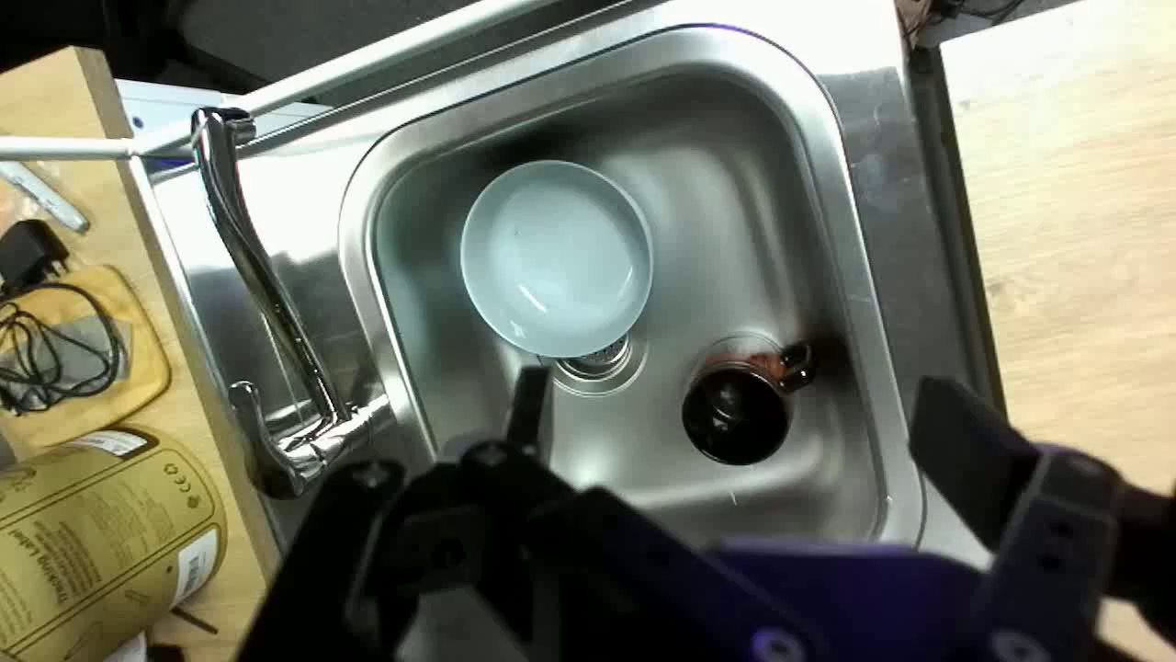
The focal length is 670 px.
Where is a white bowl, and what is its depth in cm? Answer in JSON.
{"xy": [557, 257], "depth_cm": 65.8}
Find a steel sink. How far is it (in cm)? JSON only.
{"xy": [726, 174], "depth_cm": 60.7}
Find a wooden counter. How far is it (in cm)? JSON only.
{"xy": [1065, 240], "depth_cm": 45.3}
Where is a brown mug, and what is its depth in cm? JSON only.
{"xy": [734, 419], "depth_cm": 57.6}
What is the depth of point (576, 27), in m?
0.502
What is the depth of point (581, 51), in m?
0.499
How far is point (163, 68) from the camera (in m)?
1.541
